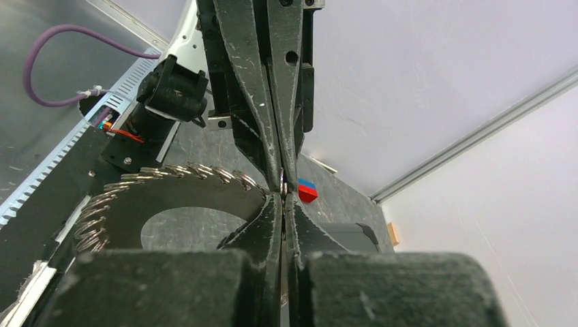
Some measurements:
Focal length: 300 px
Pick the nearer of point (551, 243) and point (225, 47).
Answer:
Should be point (225, 47).
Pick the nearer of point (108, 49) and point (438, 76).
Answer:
Should be point (108, 49).
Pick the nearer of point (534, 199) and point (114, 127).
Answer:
Should be point (114, 127).
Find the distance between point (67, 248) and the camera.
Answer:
Around 33.1 cm.
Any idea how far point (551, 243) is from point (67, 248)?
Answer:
Somewhere around 87.8 cm.
